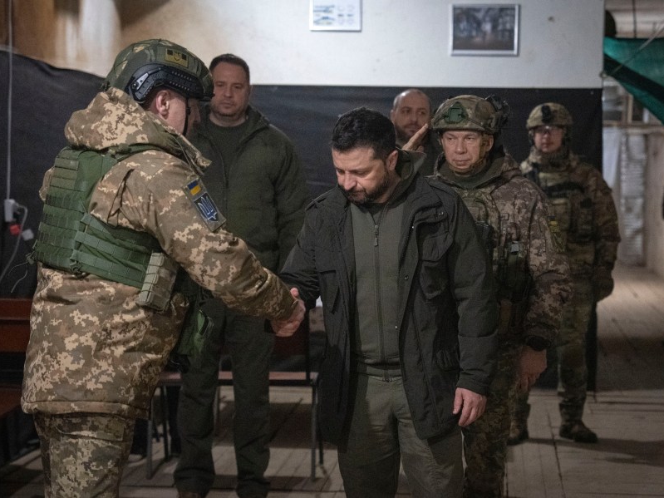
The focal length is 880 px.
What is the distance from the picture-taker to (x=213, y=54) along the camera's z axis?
658 cm

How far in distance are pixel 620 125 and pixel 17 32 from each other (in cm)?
1102

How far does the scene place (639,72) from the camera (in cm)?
644

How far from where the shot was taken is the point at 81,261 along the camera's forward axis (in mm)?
2591

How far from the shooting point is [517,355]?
3482 millimetres

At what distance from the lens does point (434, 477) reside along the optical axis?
9.31 feet

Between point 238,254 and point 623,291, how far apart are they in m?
10.4

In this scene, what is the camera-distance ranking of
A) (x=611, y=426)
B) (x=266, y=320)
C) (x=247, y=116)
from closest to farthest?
(x=266, y=320) → (x=247, y=116) → (x=611, y=426)

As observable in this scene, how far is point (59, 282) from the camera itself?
8.61 feet

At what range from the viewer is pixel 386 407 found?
285cm

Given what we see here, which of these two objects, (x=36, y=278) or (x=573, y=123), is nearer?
(x=36, y=278)

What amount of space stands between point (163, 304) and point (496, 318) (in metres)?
1.06

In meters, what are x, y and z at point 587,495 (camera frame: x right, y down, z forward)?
(1.27, 1.22, 4.40)

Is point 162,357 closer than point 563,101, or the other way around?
point 162,357

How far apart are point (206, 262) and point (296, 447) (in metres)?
2.87

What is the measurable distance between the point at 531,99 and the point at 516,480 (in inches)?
116

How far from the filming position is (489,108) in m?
3.48

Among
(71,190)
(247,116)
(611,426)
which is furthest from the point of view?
(611,426)

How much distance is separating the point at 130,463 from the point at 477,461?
2.25 metres

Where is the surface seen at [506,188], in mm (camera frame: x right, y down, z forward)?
(680, -236, 3448)

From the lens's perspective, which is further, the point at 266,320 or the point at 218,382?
the point at 218,382

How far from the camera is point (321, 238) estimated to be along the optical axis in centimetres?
295

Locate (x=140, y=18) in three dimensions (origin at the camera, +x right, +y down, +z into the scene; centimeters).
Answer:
(-143, -172, 660)
